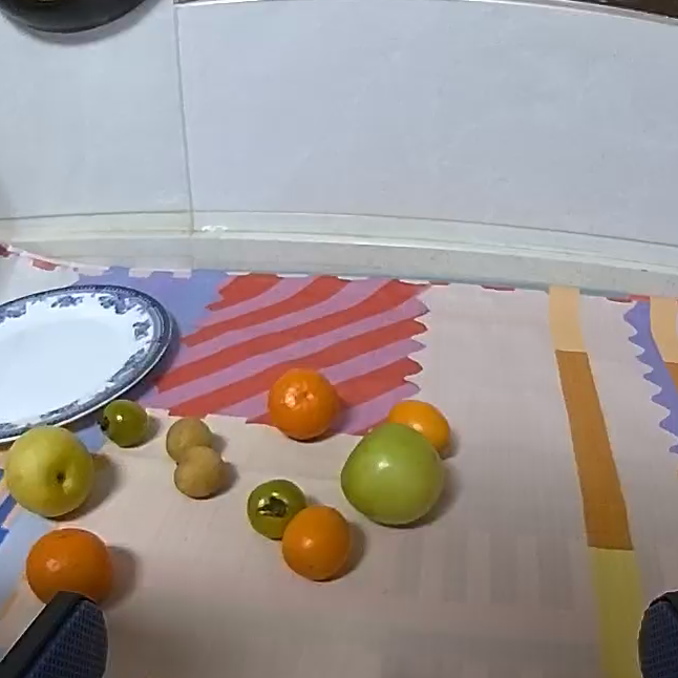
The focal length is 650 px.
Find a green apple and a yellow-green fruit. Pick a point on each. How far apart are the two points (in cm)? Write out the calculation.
Green apple: pixel (390, 478), depth ≈ 30.4 cm
Yellow-green fruit: pixel (186, 435), depth ≈ 35.1 cm
Offset across the image ≈ 11.4 cm
Depth offset = 35.1 - 30.4 = 4.7 cm
Straight-line distance = √(offset across the image² + depth offset²) = √(11.4² + 4.7²) = 12.3 cm
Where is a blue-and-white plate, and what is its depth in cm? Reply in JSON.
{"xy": [51, 355], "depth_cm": 45.8}
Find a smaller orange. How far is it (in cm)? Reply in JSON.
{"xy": [69, 558], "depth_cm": 26.1}
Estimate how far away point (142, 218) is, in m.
0.552
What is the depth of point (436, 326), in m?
0.494
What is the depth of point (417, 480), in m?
0.305
